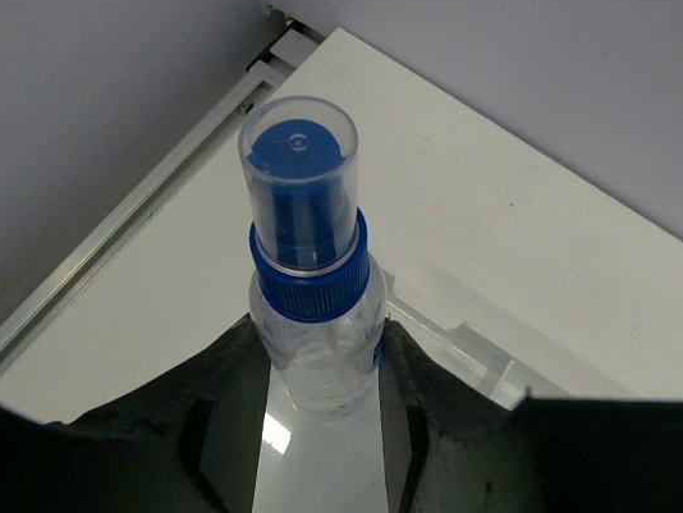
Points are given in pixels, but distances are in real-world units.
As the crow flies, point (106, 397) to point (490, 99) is 0.231 meters.
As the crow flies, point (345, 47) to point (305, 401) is 0.206 meters.
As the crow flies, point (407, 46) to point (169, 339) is 0.190 meters.
